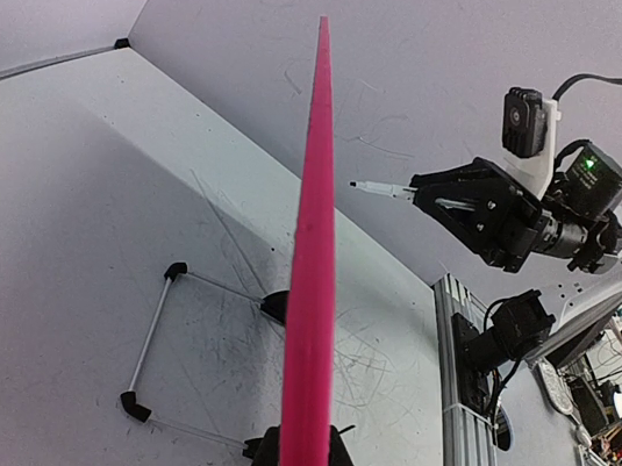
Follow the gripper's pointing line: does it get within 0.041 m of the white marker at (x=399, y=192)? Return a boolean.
false
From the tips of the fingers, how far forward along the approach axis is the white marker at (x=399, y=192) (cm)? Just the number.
23.5
